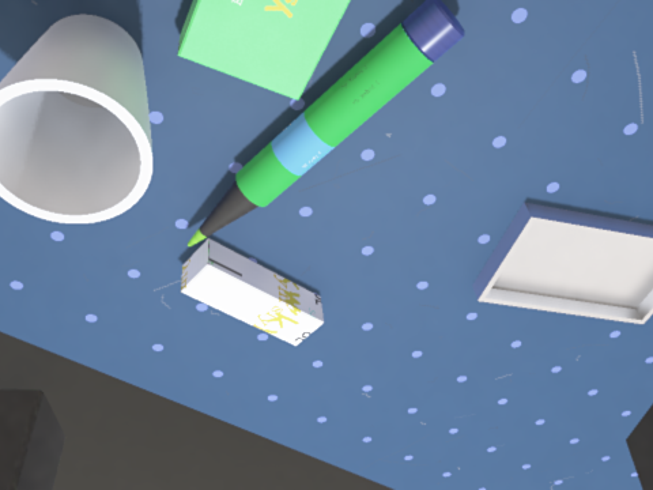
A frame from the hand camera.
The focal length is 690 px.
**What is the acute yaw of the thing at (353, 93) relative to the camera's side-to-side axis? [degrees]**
44

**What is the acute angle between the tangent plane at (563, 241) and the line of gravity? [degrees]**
90

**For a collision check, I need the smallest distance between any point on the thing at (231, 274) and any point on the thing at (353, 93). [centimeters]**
0.7

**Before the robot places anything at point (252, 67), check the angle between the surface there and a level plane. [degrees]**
0

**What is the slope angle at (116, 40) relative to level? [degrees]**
81

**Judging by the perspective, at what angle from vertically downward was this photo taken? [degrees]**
43

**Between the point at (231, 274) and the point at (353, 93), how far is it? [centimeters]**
10.5

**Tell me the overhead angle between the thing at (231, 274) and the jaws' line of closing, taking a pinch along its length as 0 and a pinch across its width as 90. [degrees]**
39

